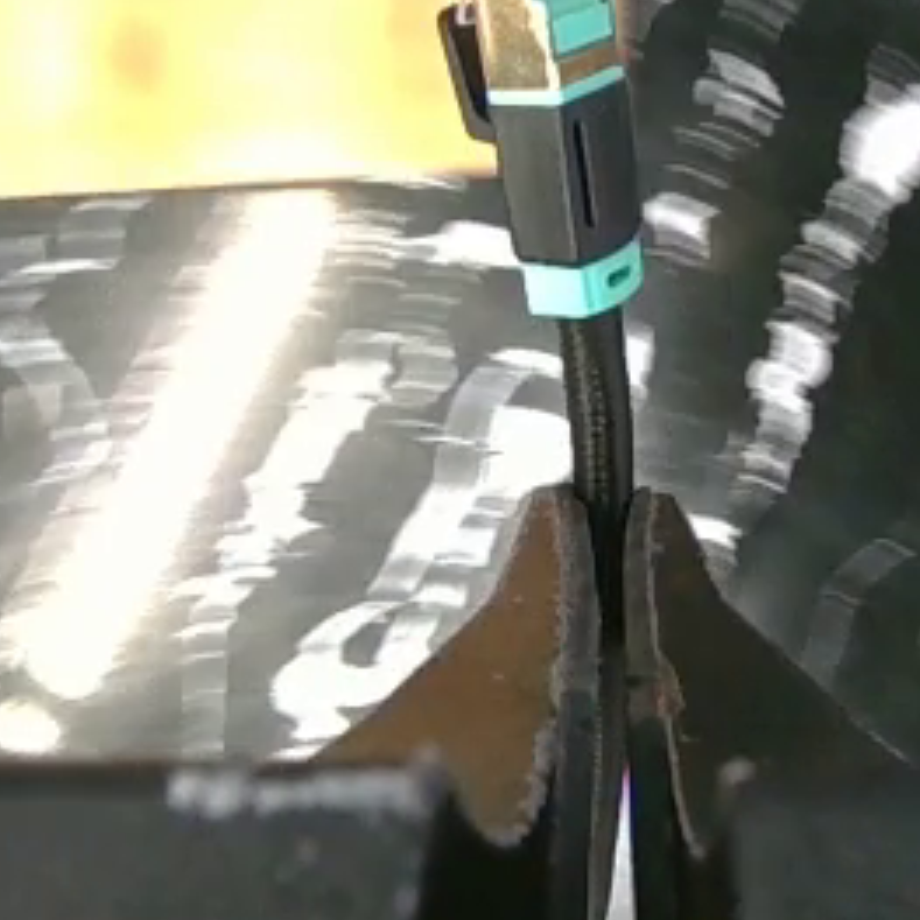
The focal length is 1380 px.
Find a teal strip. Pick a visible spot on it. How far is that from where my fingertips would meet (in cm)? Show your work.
Where the fingertips would meet: pixel (613, 522), depth ≈ 14.9 cm
Teal strip: pixel (557, 292), depth ≈ 12.7 cm
Ahead = object depth − fingertip depth = 12.7 − 14.9 = -2.2 cm
Right of the fingertips ≈ -0.5 cm
Down from the fingertips ≈ -2.4 cm
Straight-line distance = √(ahead² + right² + down²) = √((-2.2)² + (-0.5)² + (-2.4)²) = 3.3 cm
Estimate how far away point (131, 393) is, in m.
0.332
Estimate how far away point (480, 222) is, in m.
0.323
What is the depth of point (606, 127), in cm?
12.5
